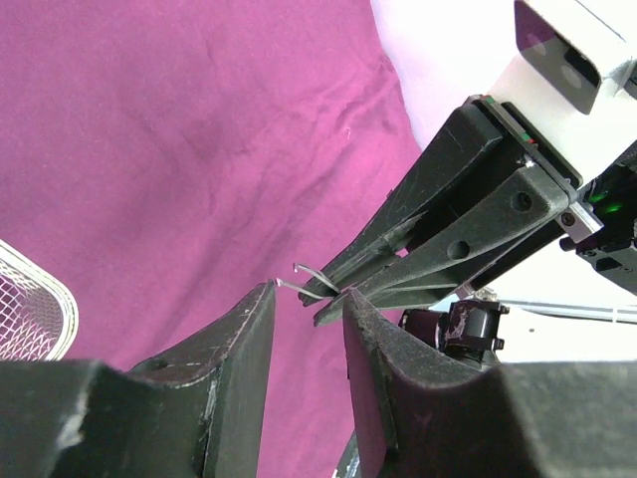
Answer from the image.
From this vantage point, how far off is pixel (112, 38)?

27.6 cm

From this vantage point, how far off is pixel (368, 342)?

8.7 cm

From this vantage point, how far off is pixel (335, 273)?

19.3 cm

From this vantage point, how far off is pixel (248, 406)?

9.0 cm

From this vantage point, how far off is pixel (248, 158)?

36.6 cm

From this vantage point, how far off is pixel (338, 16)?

48.2 cm

